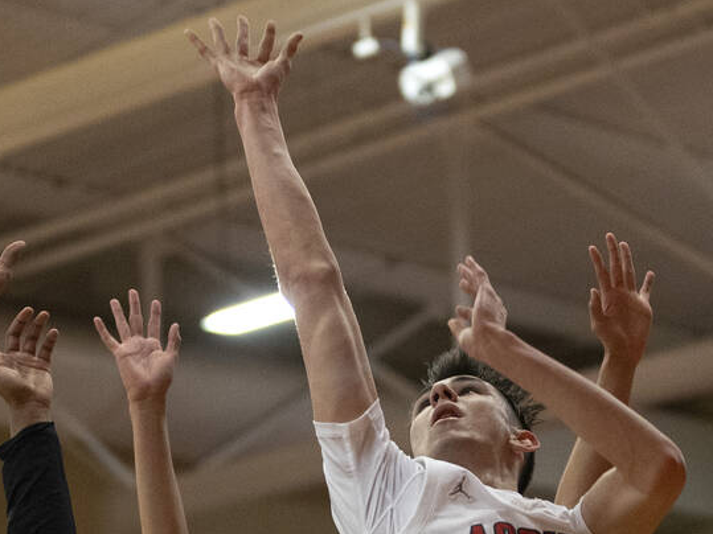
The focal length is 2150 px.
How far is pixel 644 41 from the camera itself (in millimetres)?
13571

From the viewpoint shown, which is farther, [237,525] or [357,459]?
[237,525]

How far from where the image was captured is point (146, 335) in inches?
166

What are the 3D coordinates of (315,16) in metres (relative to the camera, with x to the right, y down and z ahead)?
(-0.17, -1.05, 9.05)

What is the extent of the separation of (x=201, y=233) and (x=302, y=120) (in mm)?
1686

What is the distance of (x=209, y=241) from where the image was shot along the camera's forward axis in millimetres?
15901

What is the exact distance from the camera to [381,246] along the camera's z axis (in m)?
16.4

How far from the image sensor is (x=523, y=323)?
17667 mm

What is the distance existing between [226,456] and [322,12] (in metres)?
7.08

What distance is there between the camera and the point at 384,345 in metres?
15.5

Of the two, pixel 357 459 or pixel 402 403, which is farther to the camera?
pixel 402 403

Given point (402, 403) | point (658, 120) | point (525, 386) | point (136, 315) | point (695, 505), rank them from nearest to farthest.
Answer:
point (525, 386) < point (136, 315) < point (658, 120) < point (402, 403) < point (695, 505)

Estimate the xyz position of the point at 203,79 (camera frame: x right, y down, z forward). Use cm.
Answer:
(-67, -82, 947)

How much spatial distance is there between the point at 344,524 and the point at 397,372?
14.9 metres

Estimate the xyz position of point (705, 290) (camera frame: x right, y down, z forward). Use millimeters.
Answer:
(2830, 190, 17723)

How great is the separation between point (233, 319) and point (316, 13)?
516cm

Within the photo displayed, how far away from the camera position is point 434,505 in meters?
3.39

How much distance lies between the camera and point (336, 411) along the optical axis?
11.4ft

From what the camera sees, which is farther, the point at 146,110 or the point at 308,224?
the point at 146,110

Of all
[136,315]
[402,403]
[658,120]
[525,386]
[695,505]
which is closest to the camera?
[525,386]

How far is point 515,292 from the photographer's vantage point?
1731 cm

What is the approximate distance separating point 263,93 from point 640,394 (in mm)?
10704

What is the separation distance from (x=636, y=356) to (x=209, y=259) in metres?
12.1
